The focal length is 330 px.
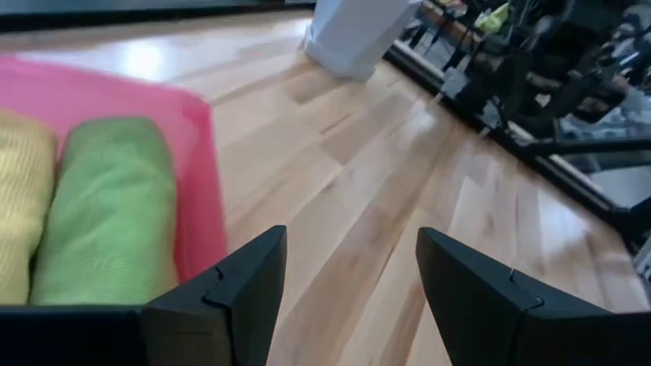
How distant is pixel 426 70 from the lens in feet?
2.164

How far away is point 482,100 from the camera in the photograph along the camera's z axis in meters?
0.602

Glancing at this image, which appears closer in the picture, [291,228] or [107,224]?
[107,224]

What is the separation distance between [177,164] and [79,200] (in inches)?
2.54

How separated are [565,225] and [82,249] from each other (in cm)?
62.4

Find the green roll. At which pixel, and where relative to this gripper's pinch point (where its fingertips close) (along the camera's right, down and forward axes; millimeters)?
[112,203], offset (-124, -9, 62)

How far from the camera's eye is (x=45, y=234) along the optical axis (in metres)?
0.164

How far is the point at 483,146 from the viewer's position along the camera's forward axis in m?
0.592

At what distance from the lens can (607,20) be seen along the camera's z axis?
1.255 feet

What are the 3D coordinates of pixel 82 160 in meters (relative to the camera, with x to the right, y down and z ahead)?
(-0.139, -0.014, 0.185)

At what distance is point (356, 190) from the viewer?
34.3 centimetres

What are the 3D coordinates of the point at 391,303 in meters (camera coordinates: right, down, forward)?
(0.051, 0.095, 0.266)

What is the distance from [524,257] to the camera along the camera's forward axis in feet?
1.344

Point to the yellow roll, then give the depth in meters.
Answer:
(20,203), 0.155 meters

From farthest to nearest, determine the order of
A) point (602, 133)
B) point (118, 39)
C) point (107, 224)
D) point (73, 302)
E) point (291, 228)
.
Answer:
1. point (602, 133)
2. point (118, 39)
3. point (291, 228)
4. point (107, 224)
5. point (73, 302)

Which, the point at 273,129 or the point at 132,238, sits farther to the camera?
the point at 273,129

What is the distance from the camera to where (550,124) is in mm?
414

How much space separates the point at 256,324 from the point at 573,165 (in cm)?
74.8

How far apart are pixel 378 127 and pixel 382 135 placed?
0.016 metres
